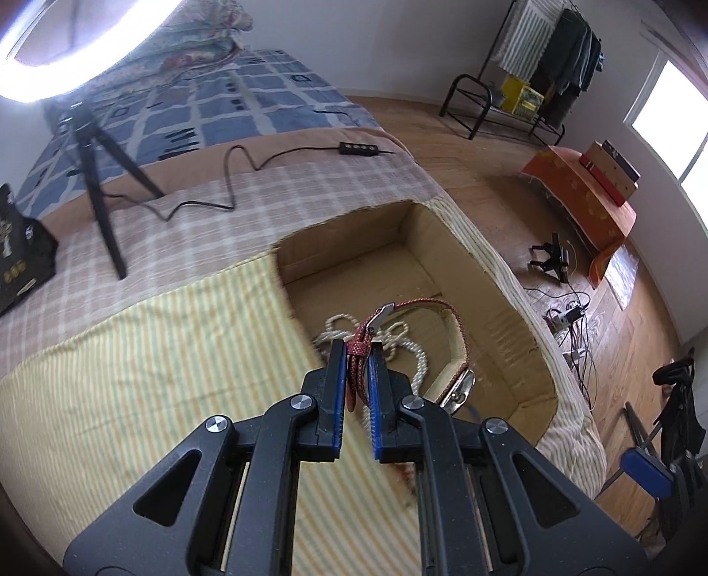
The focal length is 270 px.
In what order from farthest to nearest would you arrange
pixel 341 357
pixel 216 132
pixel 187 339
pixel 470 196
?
pixel 470 196, pixel 216 132, pixel 187 339, pixel 341 357

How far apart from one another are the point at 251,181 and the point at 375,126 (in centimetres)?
33.4

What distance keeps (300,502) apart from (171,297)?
0.216 metres

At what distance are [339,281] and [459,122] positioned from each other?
1.758 meters

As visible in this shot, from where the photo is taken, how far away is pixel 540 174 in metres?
1.177

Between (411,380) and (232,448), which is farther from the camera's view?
(411,380)

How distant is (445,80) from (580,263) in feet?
5.035

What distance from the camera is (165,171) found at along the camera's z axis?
0.315 m

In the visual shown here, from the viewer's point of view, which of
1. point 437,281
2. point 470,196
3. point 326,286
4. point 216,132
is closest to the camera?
point 326,286

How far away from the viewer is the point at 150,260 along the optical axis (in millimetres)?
239

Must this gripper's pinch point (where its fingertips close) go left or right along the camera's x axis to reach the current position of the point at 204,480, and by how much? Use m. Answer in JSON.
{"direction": "left", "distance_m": 0.036}

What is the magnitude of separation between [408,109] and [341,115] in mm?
1244

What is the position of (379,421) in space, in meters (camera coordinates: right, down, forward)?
(0.007, 0.042, 0.074)

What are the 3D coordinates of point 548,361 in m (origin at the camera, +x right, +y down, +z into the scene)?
(0.249, 0.105, 0.274)

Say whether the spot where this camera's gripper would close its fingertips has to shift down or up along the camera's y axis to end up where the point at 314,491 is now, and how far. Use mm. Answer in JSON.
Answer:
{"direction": "down", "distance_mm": 132}

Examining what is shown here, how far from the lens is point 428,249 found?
28.5 centimetres

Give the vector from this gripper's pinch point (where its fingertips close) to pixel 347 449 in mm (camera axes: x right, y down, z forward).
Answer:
(-6, 103, 60)

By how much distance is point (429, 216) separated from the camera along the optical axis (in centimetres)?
27.0

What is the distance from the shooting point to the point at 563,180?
1.064 metres

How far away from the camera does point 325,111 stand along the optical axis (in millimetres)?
538

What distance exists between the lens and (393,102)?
4.943ft

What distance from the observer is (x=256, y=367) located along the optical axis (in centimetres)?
21.1

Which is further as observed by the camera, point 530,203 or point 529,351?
point 530,203

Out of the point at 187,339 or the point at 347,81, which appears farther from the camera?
the point at 347,81

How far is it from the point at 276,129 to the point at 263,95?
230mm

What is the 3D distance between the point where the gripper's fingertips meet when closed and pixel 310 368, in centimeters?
10.7

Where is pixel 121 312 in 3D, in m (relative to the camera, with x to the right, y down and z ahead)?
(-0.231, 0.032, 0.195)
